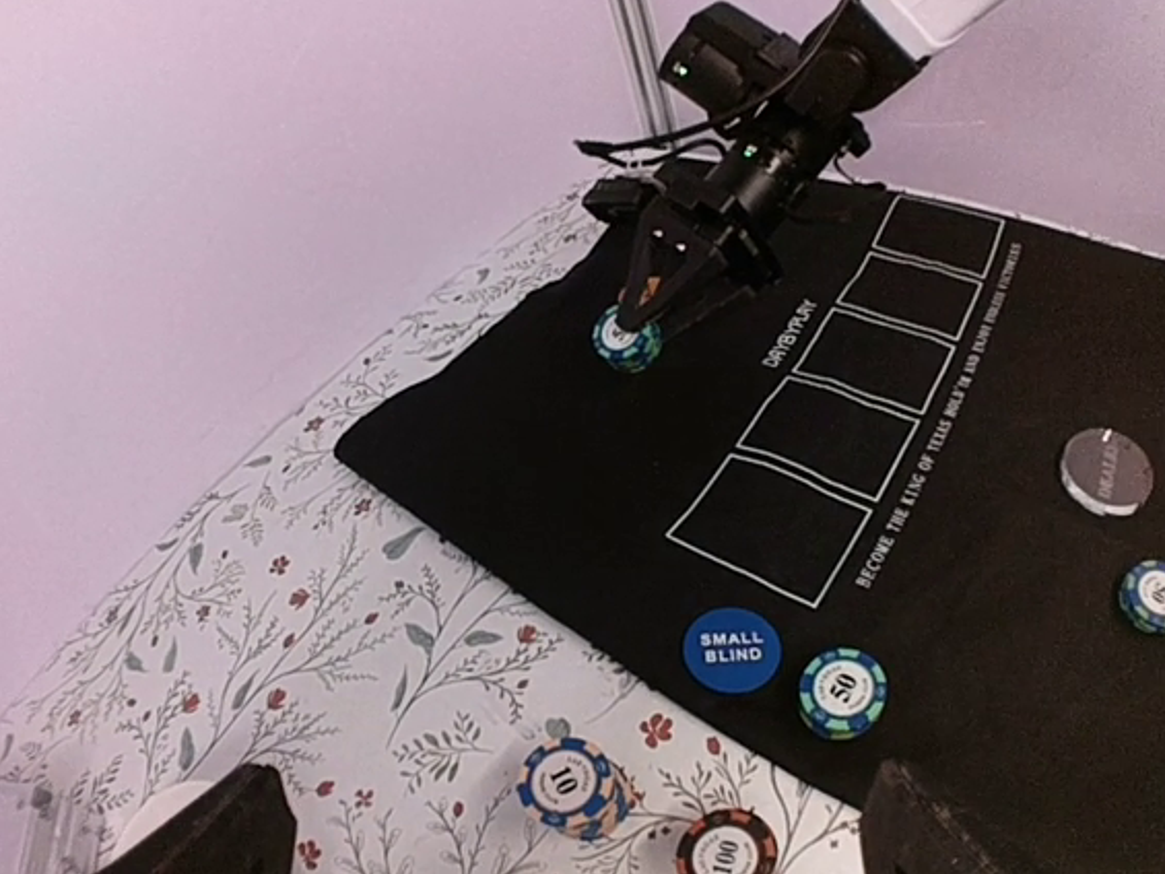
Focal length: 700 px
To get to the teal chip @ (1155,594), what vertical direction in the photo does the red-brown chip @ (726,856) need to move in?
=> up
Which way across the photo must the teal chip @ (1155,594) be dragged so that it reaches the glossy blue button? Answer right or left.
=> left
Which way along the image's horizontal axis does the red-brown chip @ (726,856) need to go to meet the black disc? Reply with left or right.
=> right
